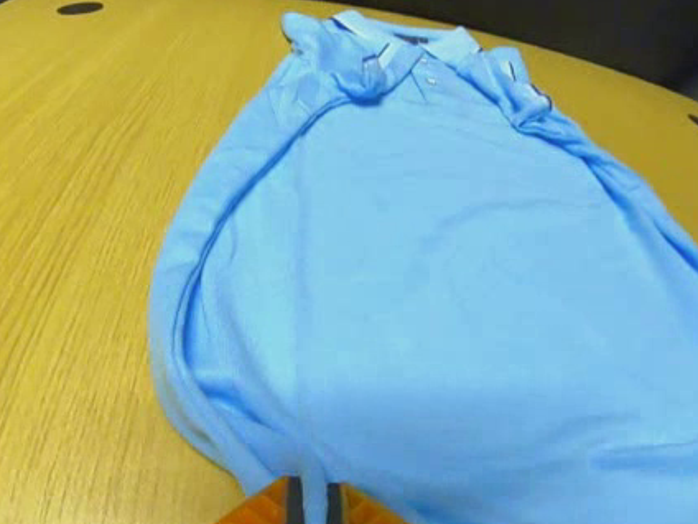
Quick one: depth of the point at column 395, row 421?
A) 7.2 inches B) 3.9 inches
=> A)
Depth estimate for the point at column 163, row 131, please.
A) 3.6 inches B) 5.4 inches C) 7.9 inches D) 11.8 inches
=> D)
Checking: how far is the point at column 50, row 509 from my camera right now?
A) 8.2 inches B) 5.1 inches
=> B)
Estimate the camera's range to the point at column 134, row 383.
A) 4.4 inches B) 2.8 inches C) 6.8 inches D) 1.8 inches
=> C)
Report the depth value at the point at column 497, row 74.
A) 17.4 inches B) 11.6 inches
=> A)
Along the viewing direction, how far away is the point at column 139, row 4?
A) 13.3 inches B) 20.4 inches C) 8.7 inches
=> B)
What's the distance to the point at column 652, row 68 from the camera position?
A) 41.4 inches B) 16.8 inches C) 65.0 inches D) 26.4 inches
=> D)
